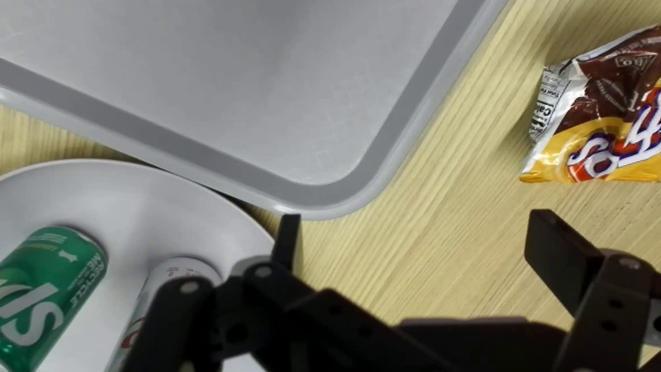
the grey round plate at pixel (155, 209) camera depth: 29.9 cm
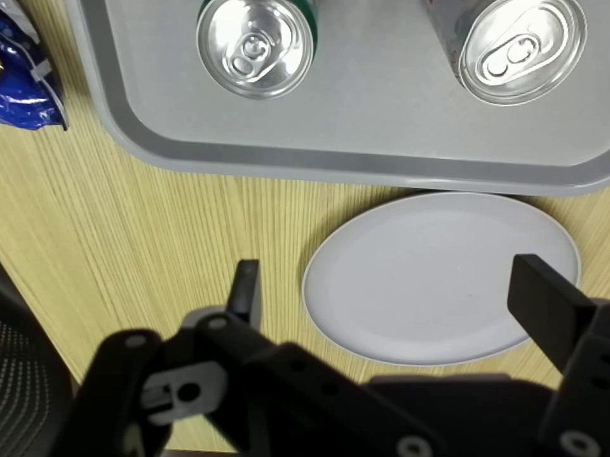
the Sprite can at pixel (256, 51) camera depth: 21.3 cm
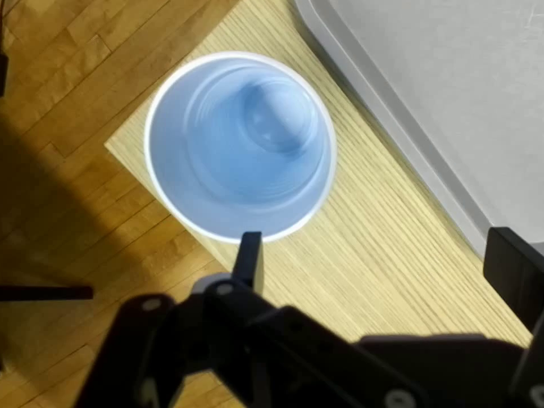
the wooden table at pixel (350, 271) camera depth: 33.5 cm
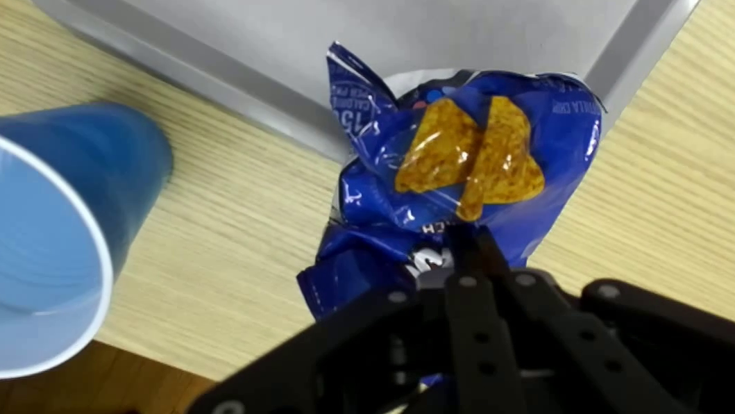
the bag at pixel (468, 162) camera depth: 15.2 cm
